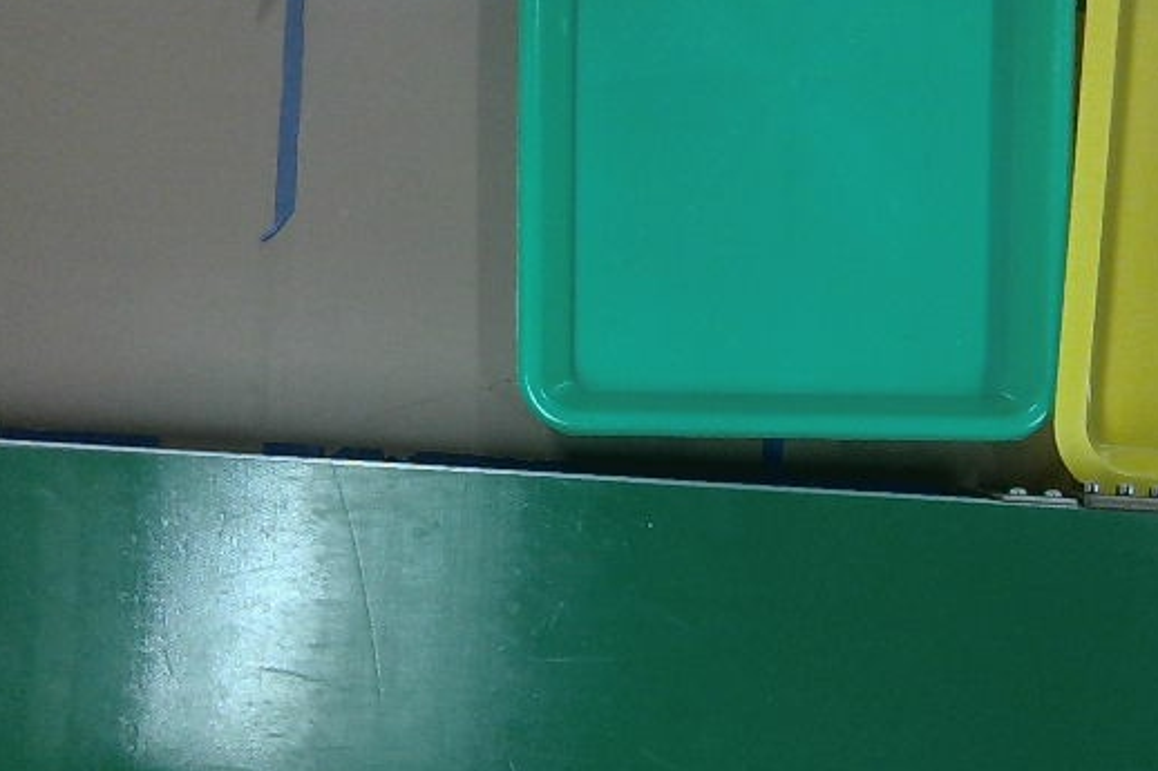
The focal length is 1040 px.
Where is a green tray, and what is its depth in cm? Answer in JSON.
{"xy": [792, 159], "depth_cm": 49.7}
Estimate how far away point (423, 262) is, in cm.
50.6
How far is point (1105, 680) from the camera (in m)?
0.44
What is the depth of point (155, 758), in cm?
45.2
